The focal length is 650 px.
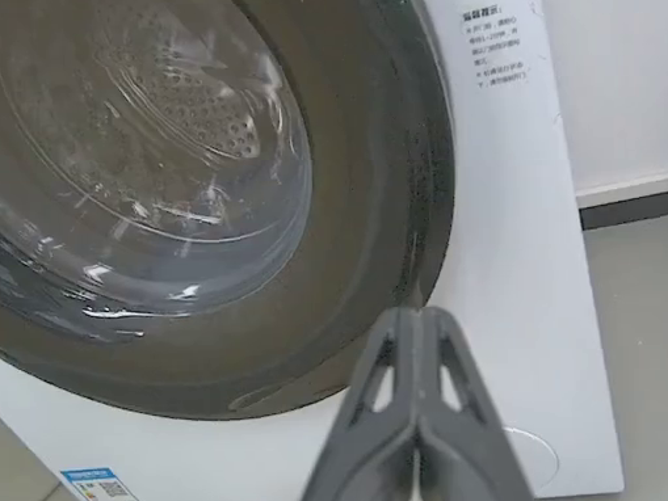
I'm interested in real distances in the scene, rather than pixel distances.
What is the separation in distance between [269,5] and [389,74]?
79 millimetres

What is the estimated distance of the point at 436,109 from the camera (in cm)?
36.2

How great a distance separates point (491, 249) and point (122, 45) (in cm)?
29.6

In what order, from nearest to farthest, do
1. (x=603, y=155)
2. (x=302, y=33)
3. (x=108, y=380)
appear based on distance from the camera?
(x=302, y=33) → (x=108, y=380) → (x=603, y=155)

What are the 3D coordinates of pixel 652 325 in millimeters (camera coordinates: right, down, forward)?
(403, 94, 779)

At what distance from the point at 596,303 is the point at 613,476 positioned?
32.8 cm

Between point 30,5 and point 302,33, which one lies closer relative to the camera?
point 302,33

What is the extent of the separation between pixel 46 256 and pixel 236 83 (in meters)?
0.236

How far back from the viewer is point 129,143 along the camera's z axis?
1.726ft

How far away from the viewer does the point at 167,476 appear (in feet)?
2.308

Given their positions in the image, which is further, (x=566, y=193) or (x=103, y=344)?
(x=103, y=344)

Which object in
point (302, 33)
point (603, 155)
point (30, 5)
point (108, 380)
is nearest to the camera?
point (302, 33)

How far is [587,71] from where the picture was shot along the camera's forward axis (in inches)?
33.45

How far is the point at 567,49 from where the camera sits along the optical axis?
2.759ft

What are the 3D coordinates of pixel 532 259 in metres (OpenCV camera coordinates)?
(0.141, 0.006, 0.452)

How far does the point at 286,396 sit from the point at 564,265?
24.4cm

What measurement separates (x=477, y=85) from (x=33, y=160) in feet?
1.187

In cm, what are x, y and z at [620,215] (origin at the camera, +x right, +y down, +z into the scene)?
(43.5, -5.5, 95.4)

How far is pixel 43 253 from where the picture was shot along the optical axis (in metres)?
0.574

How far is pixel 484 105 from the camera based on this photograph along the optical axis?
0.398 meters

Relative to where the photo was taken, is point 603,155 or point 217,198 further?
point 603,155

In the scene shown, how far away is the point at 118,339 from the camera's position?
563mm

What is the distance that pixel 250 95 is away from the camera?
0.475 meters
